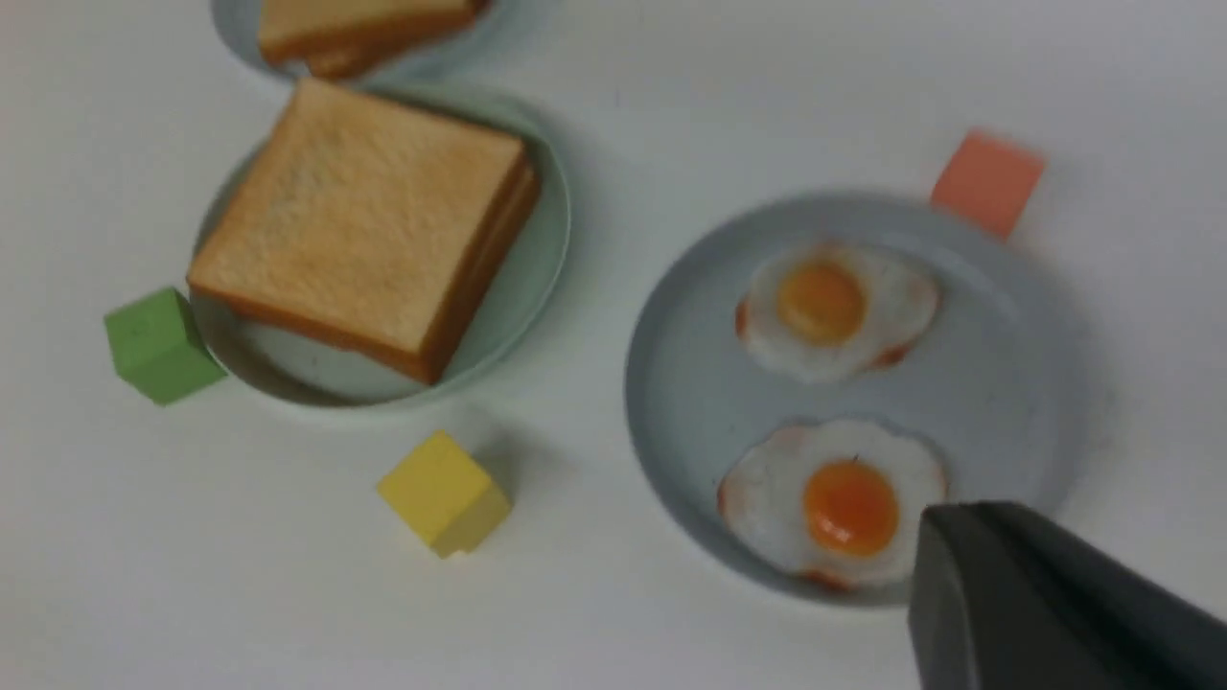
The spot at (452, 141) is 1.8 in above the table.
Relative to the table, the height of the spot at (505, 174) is 1.6 in.
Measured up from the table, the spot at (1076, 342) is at 0.6 in.
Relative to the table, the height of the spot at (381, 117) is 1.9 in.
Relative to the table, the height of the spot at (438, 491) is 1.4 in.
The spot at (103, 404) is 0.0 in above the table.
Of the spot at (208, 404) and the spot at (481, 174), the spot at (481, 174) is higher.
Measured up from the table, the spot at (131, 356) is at 1.3 in.
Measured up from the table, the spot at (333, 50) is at 1.0 in.
